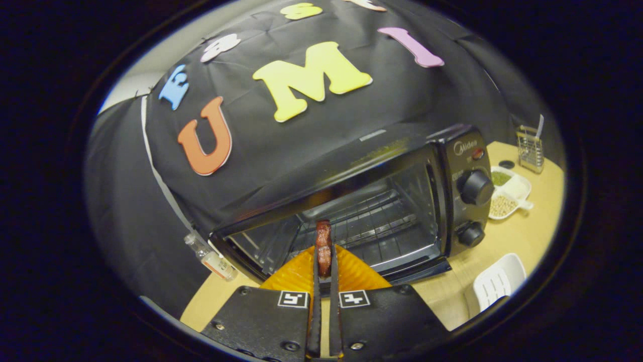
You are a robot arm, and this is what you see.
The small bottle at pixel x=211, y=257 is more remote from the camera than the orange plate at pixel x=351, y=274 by 9 inches.
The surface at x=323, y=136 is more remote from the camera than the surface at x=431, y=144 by 14 inches.
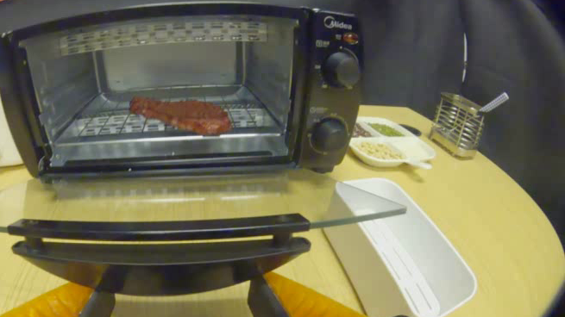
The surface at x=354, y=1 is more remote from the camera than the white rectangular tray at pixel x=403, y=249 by 14 inches.
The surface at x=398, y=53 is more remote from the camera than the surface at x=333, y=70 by 19 inches.
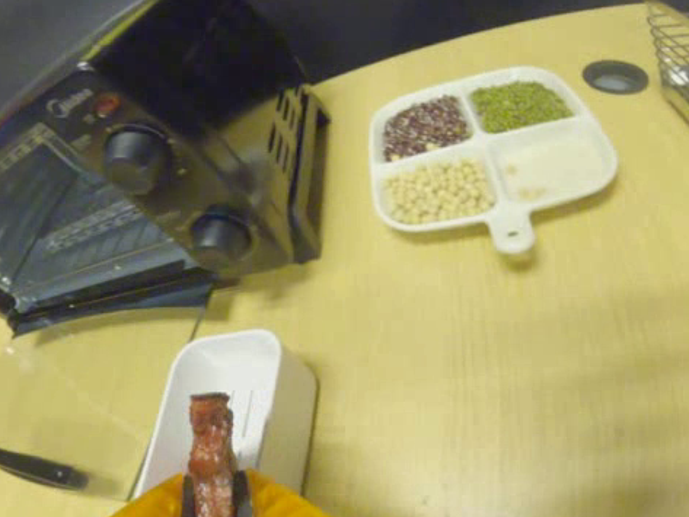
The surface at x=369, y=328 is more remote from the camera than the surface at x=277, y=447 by 3 inches.
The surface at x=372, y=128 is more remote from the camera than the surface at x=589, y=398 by 7 inches.
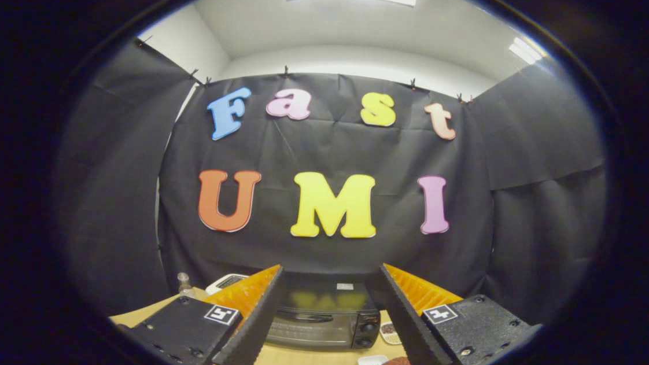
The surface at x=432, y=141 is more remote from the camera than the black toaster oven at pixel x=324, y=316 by 22 inches.
